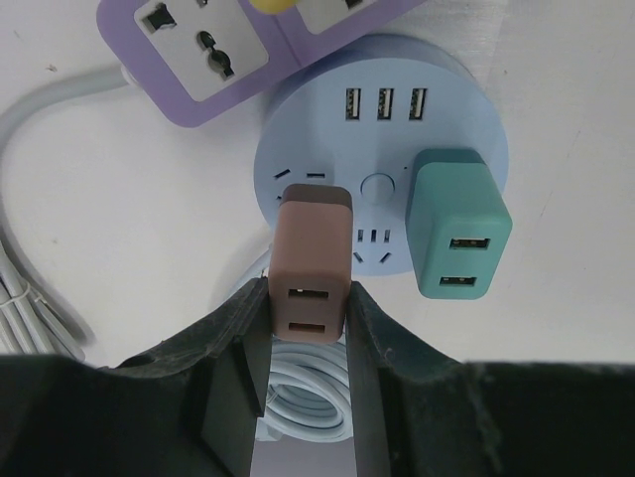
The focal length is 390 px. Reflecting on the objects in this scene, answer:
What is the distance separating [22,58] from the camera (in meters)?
0.16

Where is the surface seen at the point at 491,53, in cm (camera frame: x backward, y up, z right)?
(-15.6, 7.7, 6.9)

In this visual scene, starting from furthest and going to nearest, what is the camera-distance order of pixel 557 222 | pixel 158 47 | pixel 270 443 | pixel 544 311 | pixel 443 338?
pixel 270 443, pixel 443 338, pixel 544 311, pixel 557 222, pixel 158 47

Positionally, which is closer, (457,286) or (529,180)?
(457,286)

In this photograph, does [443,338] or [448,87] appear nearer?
[448,87]

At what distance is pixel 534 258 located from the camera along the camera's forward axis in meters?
0.23

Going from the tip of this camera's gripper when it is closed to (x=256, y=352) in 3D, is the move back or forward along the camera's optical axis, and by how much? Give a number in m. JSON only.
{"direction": "back", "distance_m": 0.045}

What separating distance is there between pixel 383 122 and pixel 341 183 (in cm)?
3.2

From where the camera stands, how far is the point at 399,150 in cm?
15.8

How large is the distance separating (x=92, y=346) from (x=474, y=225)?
1.025 ft

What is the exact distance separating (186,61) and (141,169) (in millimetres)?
83

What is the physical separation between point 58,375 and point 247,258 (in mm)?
207

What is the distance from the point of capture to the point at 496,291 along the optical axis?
0.826 ft

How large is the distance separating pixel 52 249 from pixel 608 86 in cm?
30.9

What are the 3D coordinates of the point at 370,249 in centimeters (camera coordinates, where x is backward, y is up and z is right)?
(-19.4, -0.4, 2.4)

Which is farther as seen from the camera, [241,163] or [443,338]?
[443,338]

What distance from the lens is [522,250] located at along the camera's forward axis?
0.23 metres

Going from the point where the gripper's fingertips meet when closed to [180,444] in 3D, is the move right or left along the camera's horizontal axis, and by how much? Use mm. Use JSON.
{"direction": "left", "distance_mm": 17}

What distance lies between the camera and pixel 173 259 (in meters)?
0.24

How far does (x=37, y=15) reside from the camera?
0.15 meters

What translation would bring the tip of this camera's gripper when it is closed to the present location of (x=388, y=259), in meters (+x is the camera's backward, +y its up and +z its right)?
(-0.049, 0.007, 0.039)

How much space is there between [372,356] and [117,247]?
0.21 meters

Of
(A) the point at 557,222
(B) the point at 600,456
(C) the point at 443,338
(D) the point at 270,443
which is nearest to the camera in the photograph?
(B) the point at 600,456

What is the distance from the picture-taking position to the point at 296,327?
0.441ft

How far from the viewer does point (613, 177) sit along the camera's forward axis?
19.3cm

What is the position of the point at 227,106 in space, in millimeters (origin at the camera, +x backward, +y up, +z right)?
(-145, 51, -35)

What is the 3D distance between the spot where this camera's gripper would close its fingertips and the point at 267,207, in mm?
48
